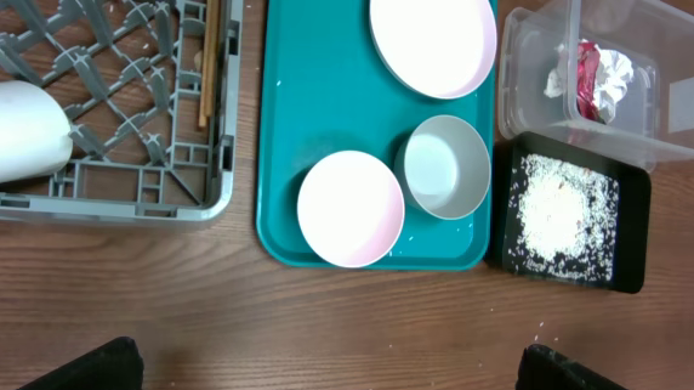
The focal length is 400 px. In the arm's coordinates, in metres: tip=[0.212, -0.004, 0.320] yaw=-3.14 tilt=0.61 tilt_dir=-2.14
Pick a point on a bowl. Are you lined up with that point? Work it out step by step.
Bowl: pixel (350, 196)
Going straight down, the gripper lands at: (214, 266)
Offset right in the image ~ 0.139 m
Offset up in the image ~ 0.077 m
Image right, in the arm's axes = (cos(yaw), sin(yaw)) = (cos(-3.14), sin(-3.14)) = (-1.000, -0.002)
Image up, in the arm's axes = (-sin(yaw), cos(yaw)) = (0.002, -1.000)
Move = offset right * image right + offset up * image up = 0.139 * (-1.000, -0.002) + 0.077 * (0.002, -1.000) = (-0.139, -0.077) m
Target = tip + move = (0.212, -0.004) + (-0.139, -0.077) = (0.073, -0.081) m
Distance to move = sqrt((-0.139)**2 + (-0.077)**2) = 0.159 m
Lined up (within 0.02 m)? 0.159 >= 0.02, so no
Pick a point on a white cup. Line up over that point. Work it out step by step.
White cup: pixel (5, 120)
Going straight down, the gripper lands at: (214, 266)
Offset right in the image ~ -0.150 m
Offset up in the image ~ 0.107 m
Image right, in the arm's axes = (cos(yaw), sin(yaw)) = (cos(-3.14), sin(-3.14)) = (-1.000, -0.002)
Image up, in the arm's axes = (-sin(yaw), cos(yaw)) = (0.002, -1.000)
Move = offset right * image right + offset up * image up = -0.150 * (-1.000, -0.002) + 0.107 * (0.002, -1.000) = (0.150, -0.107) m
Target = tip + move = (0.212, -0.004) + (0.150, -0.107) = (0.362, -0.111) m
Distance to move = sqrt(0.150**2 + (-0.107)**2) = 0.184 m
Lined up to begin with (within 0.02 m)? 0.184 >= 0.02, so no
